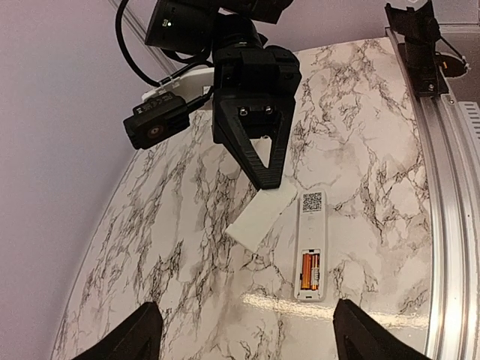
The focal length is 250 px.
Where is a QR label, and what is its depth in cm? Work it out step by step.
Location: (312, 200)
Opposite edges: (303, 202), (322, 202)
Size in the image = 322 − 303 = 19 px
Physical size ≈ 2.5 cm
Depth = focal length × physical size / size in the image = 250 × 2.5 / 19 = 32.9 cm
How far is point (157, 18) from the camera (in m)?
0.19
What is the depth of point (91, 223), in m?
0.60
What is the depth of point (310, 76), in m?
0.53
